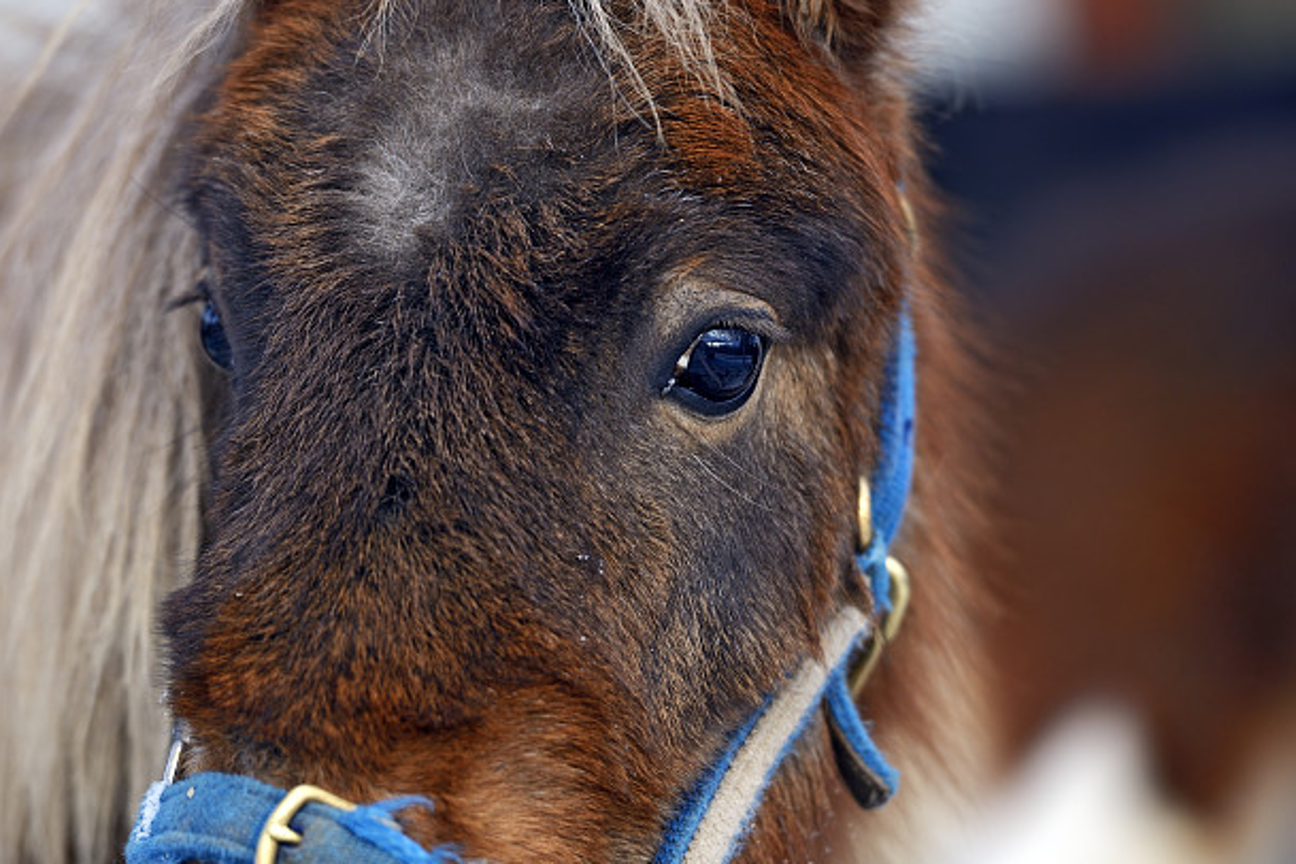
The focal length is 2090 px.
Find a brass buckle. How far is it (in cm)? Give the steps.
Pixel: (886, 626)
Edge pixels: (856, 692), (905, 569)
Size in the image = √((905 − 856)² + (692 − 569)²) = 132 px
Actual size ≈ 3.6 cm
Depth = focal length × actual size / size in the image = 2090 × 3.6 / 132 = 57.0 cm
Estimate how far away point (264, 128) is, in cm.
51.4
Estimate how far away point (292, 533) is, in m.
0.467
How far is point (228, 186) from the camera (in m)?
0.518
